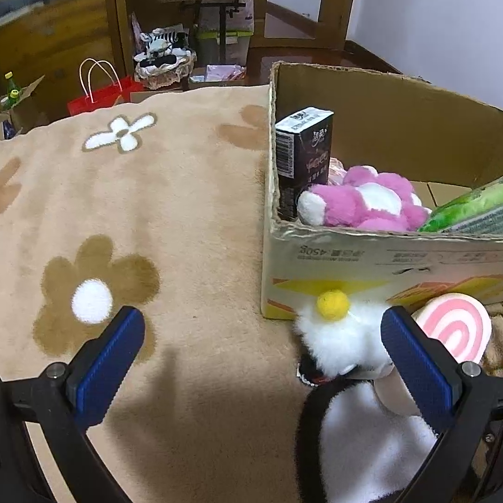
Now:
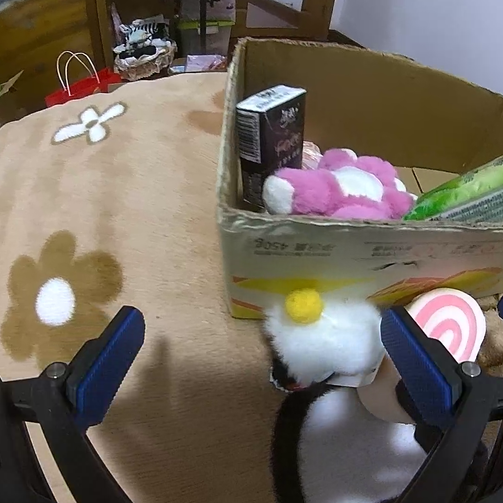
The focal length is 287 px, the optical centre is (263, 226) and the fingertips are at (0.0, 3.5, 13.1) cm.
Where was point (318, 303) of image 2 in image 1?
[346, 302]
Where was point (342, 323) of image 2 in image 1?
[364, 321]
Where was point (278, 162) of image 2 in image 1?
[308, 177]
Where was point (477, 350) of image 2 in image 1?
[482, 350]
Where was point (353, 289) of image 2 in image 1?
[374, 292]
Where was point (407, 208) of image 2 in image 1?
[422, 221]
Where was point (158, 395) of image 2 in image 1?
[192, 388]
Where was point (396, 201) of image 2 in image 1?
[412, 214]
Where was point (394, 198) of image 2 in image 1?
[411, 212]
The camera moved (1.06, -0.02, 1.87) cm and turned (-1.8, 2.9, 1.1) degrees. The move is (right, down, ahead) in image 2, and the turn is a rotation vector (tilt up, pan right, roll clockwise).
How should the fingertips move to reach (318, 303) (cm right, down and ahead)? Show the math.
Match in image 1: (346, 302)
Lens distortion: too large to triangulate
Depth by eye ~ 11.7 cm
Right of the camera ~ 2.3 cm
Down from the camera ~ 3.3 cm
Offset = (right, down, depth) - fingertips = (2.3, 3.3, 11.7) - (0.0, 3.5, 13.1) = (2.3, -0.2, -1.4) cm
Is that point where the fingertips would close? maybe
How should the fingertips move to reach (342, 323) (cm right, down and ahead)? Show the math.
Match in image 1: (364, 321)
Lens distortion: too large to triangulate
Depth by eye ~ 12.2 cm
Right of the camera ~ 3.6 cm
Down from the camera ~ 4.4 cm
Offset = (right, down, depth) - fingertips = (3.6, 4.4, 12.2) - (0.0, 3.5, 13.1) = (3.6, 0.9, -0.9) cm
Is that point where the fingertips would close? maybe
